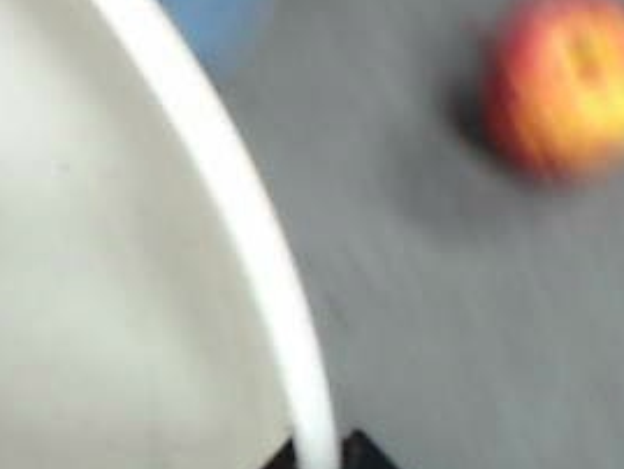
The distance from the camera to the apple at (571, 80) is 44 cm.
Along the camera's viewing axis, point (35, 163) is 15 cm out.
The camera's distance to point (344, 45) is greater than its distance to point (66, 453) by 36 cm.
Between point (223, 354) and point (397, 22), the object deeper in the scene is point (397, 22).
